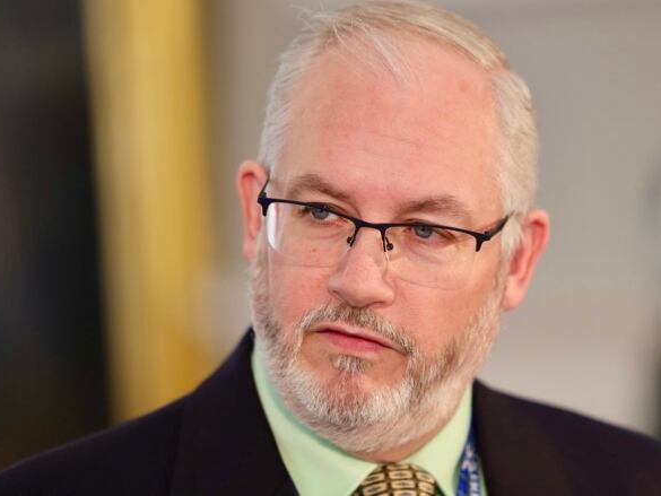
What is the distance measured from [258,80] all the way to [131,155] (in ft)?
3.21

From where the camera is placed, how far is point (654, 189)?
11.0 meters

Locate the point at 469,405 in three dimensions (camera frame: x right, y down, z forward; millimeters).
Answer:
(271, 306, 5063)

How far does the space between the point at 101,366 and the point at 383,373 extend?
681cm

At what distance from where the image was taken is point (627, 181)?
36.3ft

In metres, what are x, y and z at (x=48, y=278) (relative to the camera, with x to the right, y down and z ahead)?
(-1.18, 0.13, 10.87)

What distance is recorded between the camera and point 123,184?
1085 centimetres

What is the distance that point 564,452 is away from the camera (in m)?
5.16

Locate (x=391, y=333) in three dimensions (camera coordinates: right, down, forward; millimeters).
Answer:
(102, 143, 4335)

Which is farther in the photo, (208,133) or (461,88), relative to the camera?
(208,133)

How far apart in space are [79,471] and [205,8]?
6833 millimetres

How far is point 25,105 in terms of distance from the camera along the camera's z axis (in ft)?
34.7

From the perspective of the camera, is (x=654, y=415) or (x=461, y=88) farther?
(x=654, y=415)

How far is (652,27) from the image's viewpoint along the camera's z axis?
10.8m

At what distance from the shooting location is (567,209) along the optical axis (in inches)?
438

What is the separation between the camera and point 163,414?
4.67 meters

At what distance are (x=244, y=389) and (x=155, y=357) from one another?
6.49 metres

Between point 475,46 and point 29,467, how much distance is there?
1119mm

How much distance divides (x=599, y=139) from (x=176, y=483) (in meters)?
6.82

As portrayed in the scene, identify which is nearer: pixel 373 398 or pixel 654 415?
pixel 373 398

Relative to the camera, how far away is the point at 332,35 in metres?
4.72
